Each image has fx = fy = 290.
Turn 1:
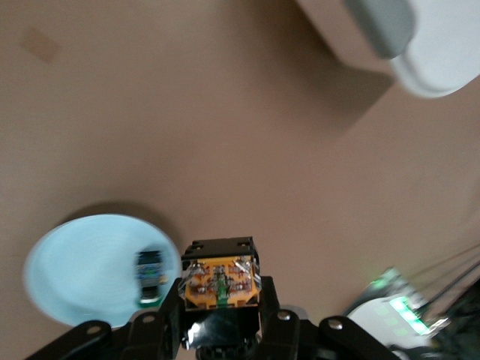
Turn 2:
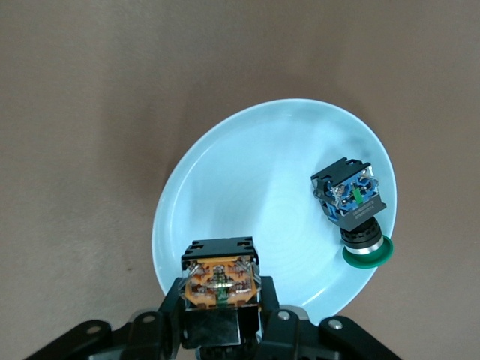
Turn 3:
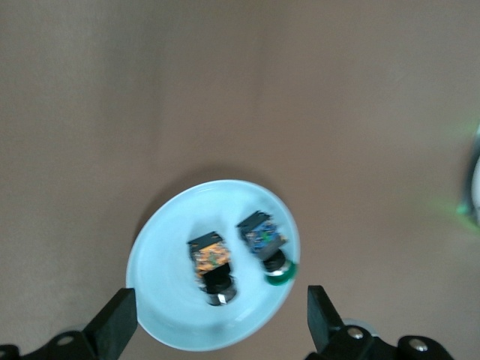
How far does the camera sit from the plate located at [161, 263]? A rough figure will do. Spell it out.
Twenty-nine centimetres
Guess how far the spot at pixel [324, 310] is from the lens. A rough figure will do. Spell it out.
Twelve centimetres
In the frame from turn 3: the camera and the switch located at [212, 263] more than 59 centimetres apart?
No
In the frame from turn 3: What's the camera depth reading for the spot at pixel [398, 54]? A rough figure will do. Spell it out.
Thirty-seven centimetres
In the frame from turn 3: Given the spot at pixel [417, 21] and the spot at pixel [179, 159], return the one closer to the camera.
The spot at pixel [179, 159]
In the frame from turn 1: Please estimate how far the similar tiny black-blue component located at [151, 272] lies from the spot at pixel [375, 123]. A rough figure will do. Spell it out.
Thirty-nine centimetres
